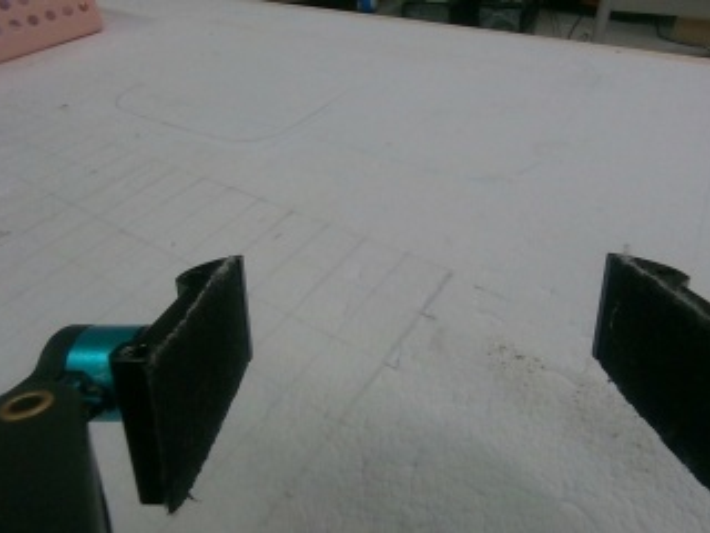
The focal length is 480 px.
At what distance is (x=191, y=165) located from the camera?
0.253 metres

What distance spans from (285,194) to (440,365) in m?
0.117

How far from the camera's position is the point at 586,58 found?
324mm

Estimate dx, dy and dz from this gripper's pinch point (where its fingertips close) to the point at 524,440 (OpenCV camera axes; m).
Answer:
(0.033, 0.041, 0.017)

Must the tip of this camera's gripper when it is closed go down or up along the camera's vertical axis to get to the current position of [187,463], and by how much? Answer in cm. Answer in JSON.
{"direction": "down", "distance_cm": 2.3}

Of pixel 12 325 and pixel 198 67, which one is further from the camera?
pixel 198 67

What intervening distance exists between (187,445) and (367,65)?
1.043 ft

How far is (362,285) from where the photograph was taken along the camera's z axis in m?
0.178

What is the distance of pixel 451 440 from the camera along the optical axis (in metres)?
0.131

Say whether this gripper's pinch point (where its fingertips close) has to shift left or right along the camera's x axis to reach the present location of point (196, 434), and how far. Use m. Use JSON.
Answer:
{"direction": "left", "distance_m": 0.038}

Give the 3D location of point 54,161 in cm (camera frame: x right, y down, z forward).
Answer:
(-16.5, -5.8, 26.9)

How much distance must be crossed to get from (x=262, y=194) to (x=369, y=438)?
134 mm

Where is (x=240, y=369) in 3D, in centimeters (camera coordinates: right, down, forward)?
(-2.3, 2.1, 9.8)

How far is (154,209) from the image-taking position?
0.741 ft

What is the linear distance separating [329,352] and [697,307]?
10.7cm

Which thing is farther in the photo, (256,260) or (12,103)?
(12,103)

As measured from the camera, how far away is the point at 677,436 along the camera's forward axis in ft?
0.242

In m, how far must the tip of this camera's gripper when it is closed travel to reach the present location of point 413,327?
0.052

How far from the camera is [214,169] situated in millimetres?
248

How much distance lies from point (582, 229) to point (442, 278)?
64 millimetres

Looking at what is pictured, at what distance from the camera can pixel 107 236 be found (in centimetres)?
21.3

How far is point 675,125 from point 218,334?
267mm

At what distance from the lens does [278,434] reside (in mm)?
137

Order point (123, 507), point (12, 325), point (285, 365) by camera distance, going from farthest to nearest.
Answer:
1. point (12, 325)
2. point (285, 365)
3. point (123, 507)

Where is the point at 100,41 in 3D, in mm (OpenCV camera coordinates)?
(-225, -200, 432)

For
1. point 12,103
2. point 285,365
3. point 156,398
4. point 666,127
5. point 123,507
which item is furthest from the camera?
point 12,103

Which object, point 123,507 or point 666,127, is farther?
point 666,127
